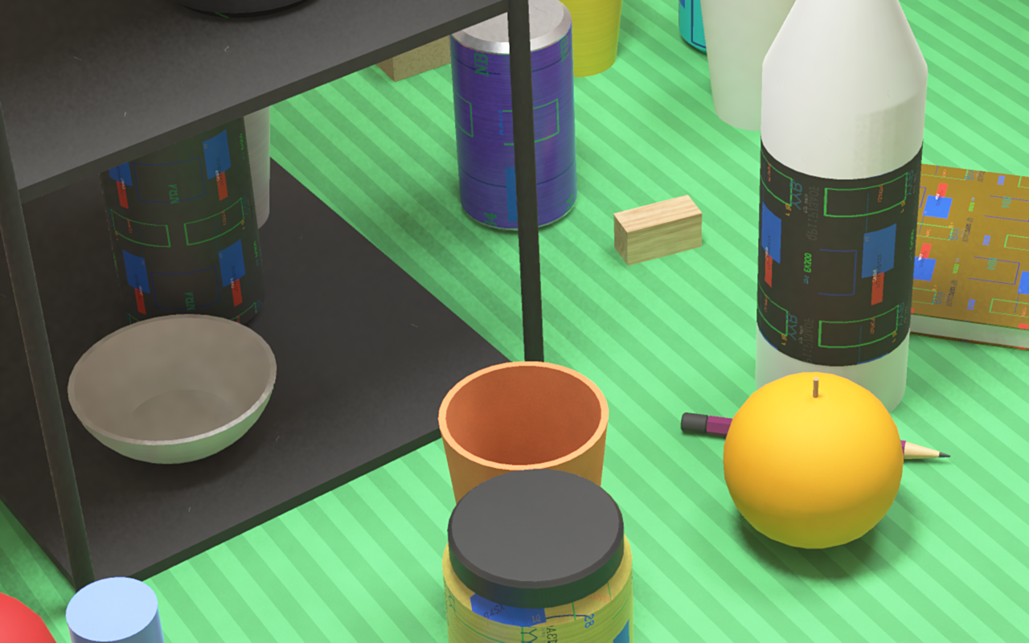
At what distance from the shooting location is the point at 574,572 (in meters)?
0.974

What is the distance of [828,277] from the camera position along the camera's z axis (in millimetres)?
1169

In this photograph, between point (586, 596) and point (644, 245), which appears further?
point (644, 245)

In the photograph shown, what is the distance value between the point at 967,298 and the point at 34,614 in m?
0.512

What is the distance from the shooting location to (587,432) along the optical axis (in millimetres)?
1097

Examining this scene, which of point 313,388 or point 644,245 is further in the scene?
point 644,245

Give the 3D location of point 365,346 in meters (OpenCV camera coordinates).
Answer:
(-0.077, 0.013, 1.282)

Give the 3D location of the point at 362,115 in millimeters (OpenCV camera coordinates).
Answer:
(-91, -123, 1472)

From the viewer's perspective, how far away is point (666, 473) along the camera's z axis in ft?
3.949

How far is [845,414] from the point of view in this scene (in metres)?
1.118

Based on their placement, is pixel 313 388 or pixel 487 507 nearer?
pixel 487 507

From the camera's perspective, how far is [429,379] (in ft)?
4.127

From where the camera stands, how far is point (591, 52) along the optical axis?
4.871 ft

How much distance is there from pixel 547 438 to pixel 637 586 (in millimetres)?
85

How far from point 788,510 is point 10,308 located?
0.454 metres

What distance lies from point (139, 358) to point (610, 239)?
0.274 meters

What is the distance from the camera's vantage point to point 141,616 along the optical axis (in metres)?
0.808
